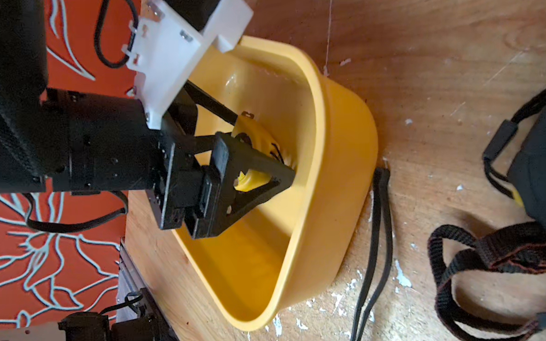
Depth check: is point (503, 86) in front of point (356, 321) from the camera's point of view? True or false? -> true
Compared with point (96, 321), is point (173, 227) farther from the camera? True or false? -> false
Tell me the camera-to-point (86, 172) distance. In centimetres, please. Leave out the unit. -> 20.0
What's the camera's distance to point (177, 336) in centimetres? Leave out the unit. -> 44.8
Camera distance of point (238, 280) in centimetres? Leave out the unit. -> 23.5
